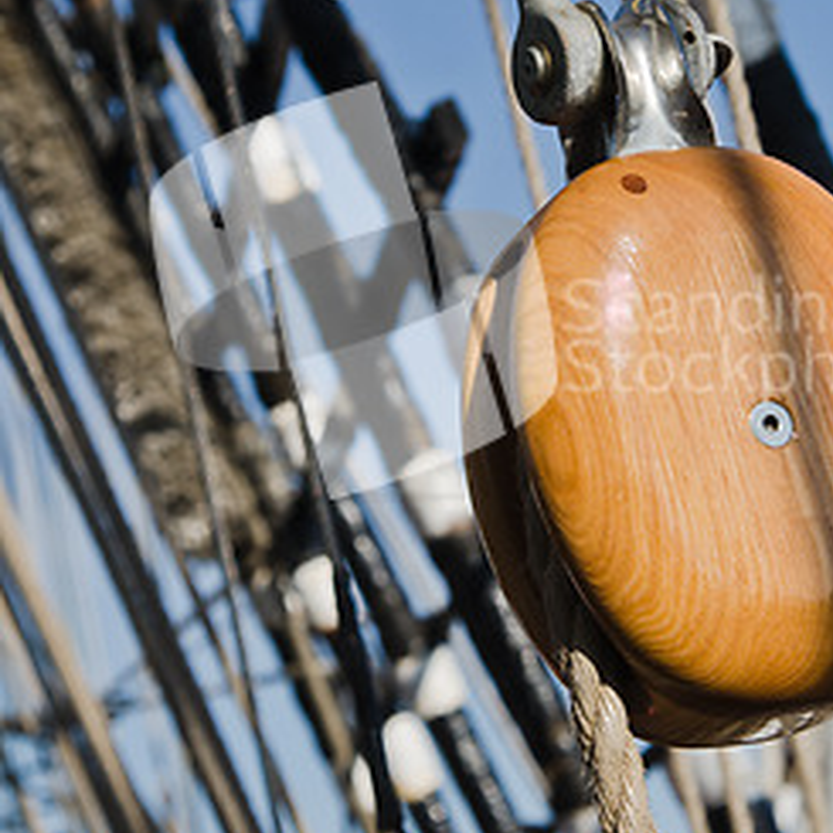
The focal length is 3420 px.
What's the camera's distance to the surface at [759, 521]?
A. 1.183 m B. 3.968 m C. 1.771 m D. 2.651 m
A.
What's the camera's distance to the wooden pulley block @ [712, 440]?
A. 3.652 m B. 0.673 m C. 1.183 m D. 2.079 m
C.
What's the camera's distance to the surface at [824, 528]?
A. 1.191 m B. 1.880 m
A.
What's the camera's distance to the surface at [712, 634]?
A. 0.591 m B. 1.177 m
B.
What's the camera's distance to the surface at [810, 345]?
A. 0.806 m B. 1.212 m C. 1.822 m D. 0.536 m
B.
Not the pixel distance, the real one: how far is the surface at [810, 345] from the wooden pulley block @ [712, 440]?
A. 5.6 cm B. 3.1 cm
A.
